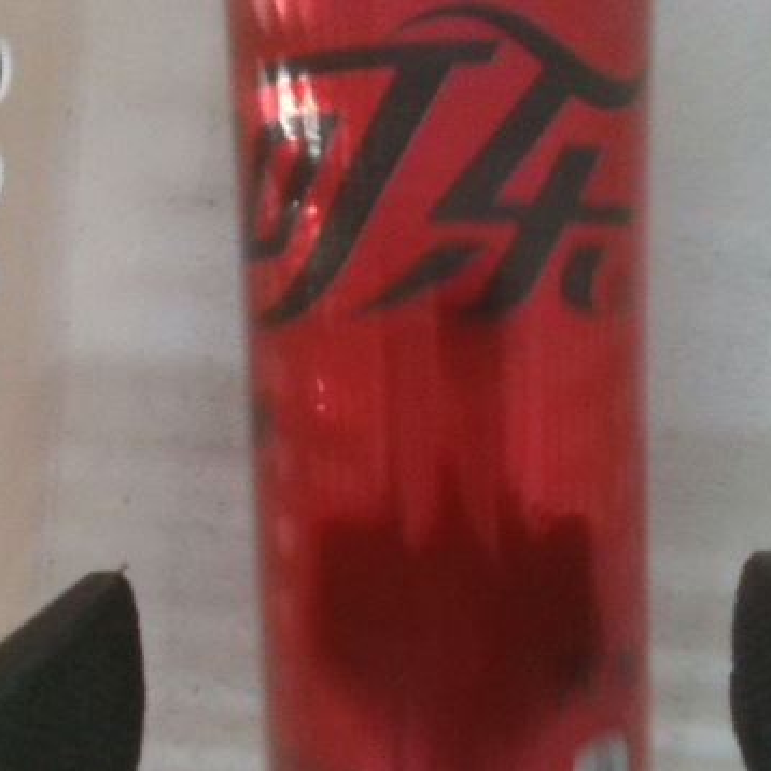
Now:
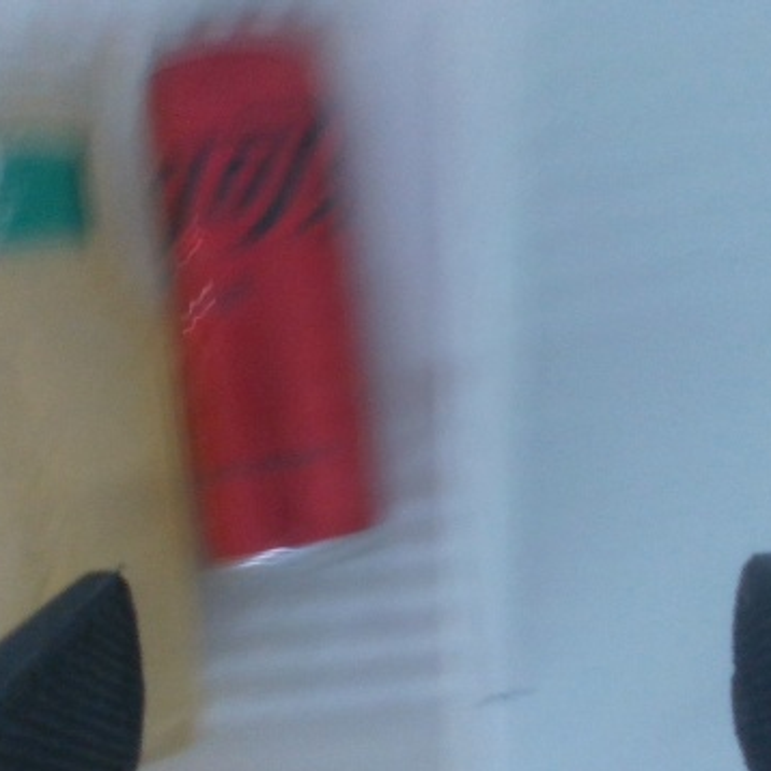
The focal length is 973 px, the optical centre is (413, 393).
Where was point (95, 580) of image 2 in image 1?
on the gripper
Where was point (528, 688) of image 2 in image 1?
out of view
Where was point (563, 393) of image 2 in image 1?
out of view
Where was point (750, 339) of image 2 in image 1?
out of view
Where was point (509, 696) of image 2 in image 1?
out of view
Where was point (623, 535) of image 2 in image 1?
out of view
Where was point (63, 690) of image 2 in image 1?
on the gripper
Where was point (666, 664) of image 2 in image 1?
out of view
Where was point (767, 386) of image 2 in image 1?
out of view
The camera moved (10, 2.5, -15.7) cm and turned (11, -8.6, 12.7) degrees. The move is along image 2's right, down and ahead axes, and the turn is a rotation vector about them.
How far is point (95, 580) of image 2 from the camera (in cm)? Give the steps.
Same point in image 1: it moves with the camera, so can't triangulate
Depth by eye ≈ 11.5 cm
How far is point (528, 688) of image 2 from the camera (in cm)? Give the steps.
Same point in image 1: out of view, so can't triangulate
Depth by eye ≈ 32.8 cm
